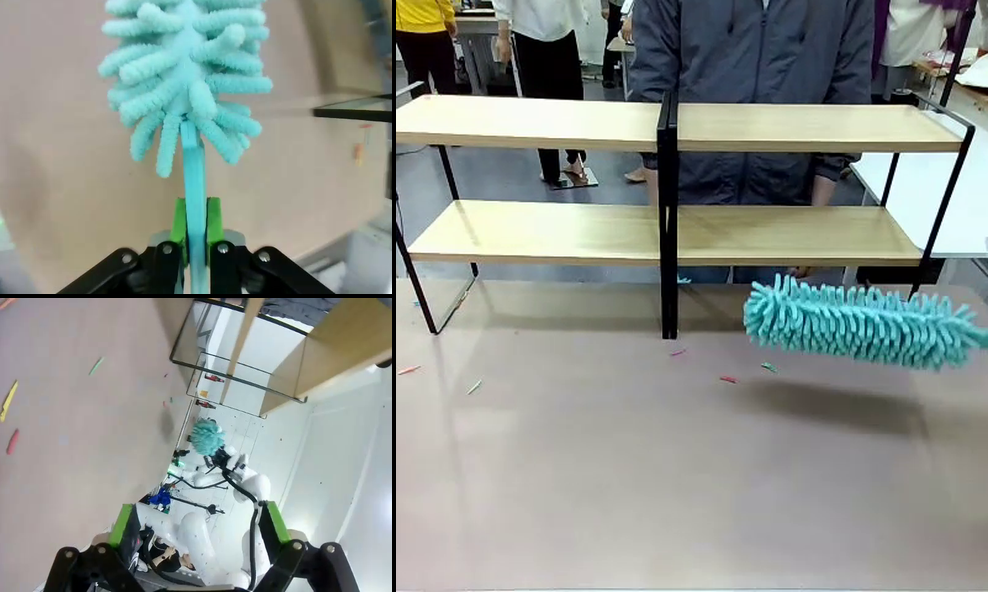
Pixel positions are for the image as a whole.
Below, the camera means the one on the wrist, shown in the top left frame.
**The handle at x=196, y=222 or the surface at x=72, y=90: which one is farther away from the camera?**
the surface at x=72, y=90

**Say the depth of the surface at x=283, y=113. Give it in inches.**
about 11.6 in

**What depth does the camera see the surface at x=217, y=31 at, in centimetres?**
about 9.2 cm

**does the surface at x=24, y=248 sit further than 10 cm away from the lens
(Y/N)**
Y

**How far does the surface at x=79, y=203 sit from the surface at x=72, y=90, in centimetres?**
about 12.6 cm

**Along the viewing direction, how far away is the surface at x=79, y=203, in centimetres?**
about 25.6 cm

